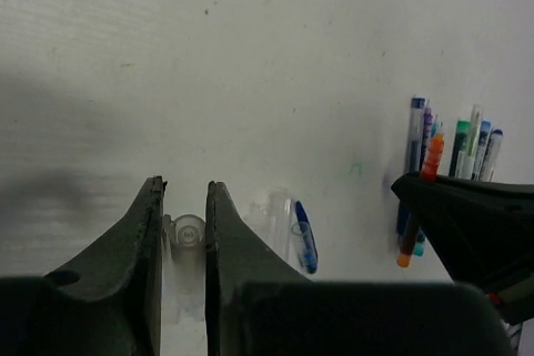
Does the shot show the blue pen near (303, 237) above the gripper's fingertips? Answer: no
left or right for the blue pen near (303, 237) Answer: right
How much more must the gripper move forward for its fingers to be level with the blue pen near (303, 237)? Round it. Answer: approx. 0.04 m
